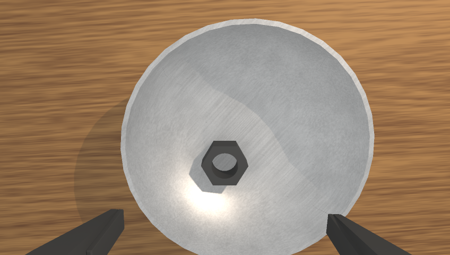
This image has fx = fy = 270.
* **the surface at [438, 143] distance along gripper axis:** 4.2 inches
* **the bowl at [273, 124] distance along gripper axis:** 4.0 inches
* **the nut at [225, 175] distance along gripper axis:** 3.5 inches
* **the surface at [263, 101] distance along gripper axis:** 3.9 inches
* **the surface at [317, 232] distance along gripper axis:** 2.2 inches
